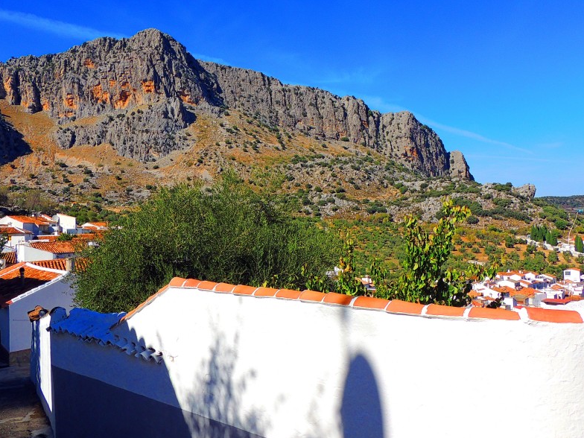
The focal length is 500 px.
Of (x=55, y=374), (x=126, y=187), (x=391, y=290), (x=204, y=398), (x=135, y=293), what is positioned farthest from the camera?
(x=126, y=187)

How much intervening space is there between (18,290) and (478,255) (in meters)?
35.4

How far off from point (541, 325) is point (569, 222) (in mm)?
58197

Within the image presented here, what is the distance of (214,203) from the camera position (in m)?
10.2

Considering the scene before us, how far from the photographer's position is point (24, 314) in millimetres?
17837

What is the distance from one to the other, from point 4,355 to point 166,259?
529 inches

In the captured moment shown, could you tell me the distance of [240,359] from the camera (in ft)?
14.6

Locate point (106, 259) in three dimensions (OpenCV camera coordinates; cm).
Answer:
(-376, 82, 1001)

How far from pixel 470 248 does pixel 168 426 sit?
42857 millimetres

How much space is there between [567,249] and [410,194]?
25.2 metres

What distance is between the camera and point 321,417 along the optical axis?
154 inches

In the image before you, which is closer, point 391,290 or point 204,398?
point 204,398

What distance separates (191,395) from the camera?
4.93 meters

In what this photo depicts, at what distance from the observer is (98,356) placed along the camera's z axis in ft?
20.1

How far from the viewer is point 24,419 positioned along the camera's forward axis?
8.43 m

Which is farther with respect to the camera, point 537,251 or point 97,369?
point 537,251

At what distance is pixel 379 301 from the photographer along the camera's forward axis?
361 centimetres

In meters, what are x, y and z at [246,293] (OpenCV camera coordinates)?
(-0.40, 0.64, 4.40)

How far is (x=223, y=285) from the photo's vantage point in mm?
4610

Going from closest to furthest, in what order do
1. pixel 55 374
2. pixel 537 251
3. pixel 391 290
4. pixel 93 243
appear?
1. pixel 391 290
2. pixel 55 374
3. pixel 93 243
4. pixel 537 251

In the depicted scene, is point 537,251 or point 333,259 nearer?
point 333,259

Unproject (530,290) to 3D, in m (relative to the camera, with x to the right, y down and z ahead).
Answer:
(12.57, 3.78, 27.63)

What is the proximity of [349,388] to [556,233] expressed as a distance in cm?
5323
